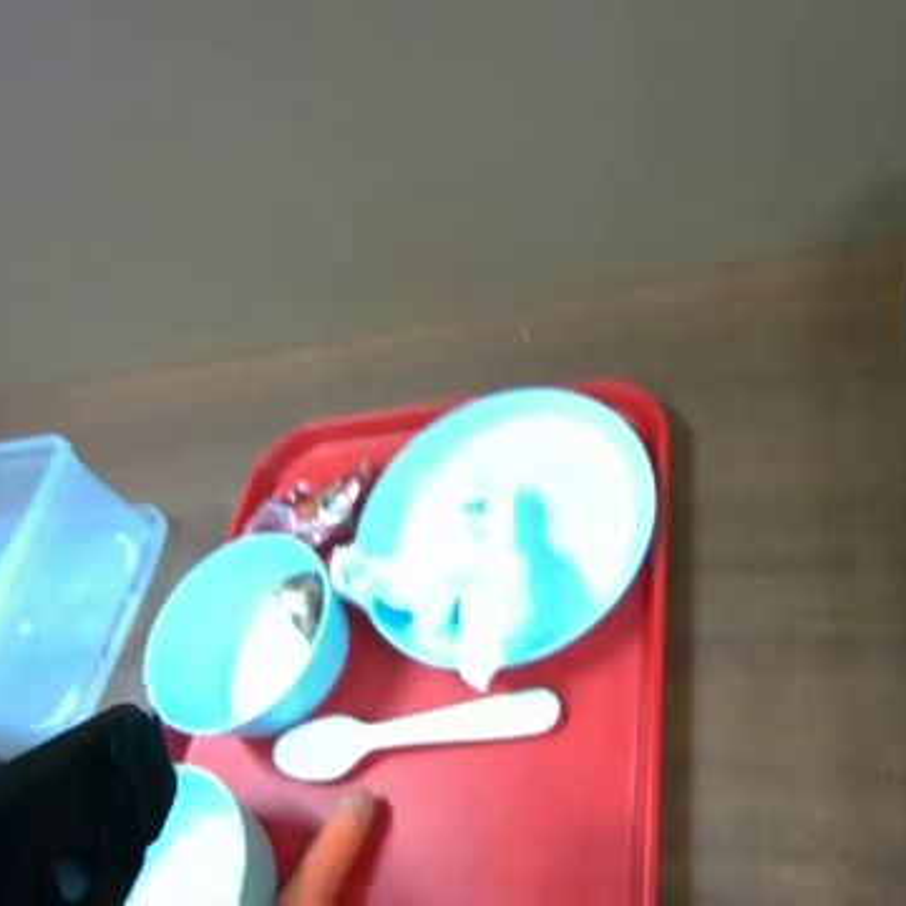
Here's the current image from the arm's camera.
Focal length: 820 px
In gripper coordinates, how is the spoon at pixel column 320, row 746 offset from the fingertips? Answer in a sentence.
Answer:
The hand-frame displacement from the fingertips to the spoon at pixel column 320, row 746 is 122 mm left, 254 mm down and 258 mm forward.
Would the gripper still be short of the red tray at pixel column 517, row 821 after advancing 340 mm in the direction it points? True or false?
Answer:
false
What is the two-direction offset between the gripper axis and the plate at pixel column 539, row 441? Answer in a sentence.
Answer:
The alignment correction needed for the plate at pixel column 539, row 441 in the gripper's own frame is 6 mm left and 135 mm down.
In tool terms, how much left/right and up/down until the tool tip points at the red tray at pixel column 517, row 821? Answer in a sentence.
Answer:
Go 15 mm left and 252 mm down.
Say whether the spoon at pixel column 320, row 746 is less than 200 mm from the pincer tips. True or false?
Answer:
false
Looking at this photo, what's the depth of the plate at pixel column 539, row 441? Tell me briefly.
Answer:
Around 510 mm.
